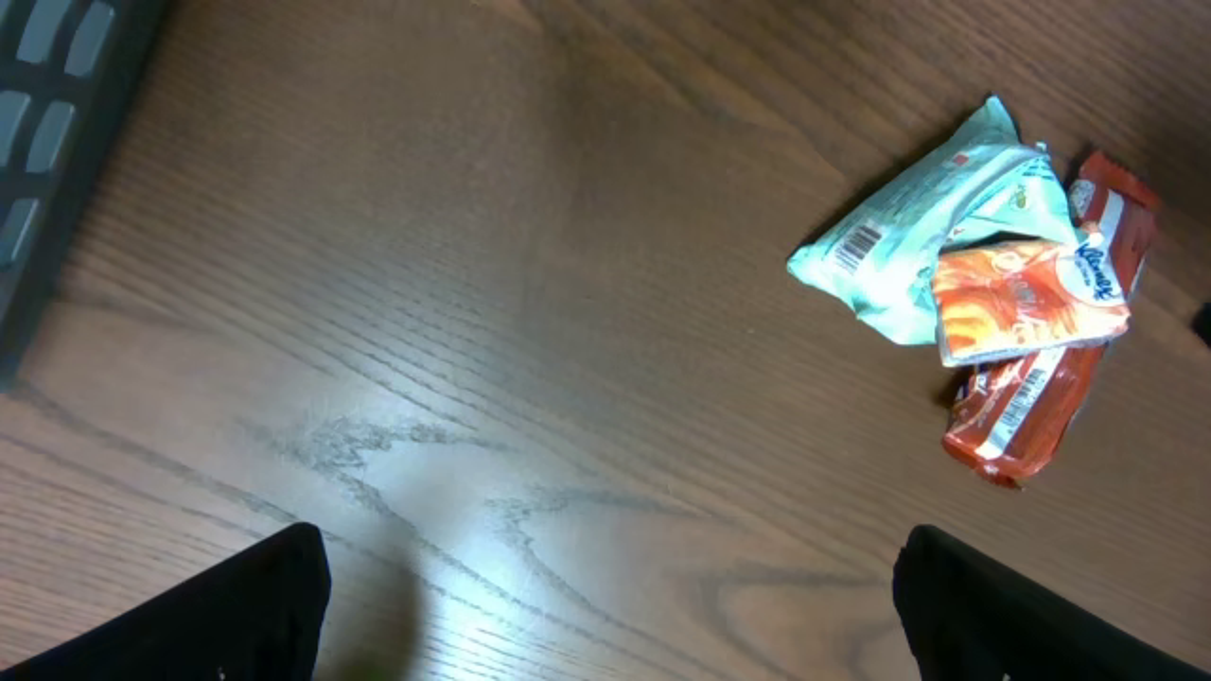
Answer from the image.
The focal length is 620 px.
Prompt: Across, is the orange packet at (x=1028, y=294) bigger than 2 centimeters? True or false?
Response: True

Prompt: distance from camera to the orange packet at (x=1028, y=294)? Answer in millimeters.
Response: 271 millimeters

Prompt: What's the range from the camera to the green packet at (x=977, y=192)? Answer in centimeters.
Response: 26.2 centimeters

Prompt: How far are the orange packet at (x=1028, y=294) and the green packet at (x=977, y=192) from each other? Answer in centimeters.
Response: 5.3 centimeters

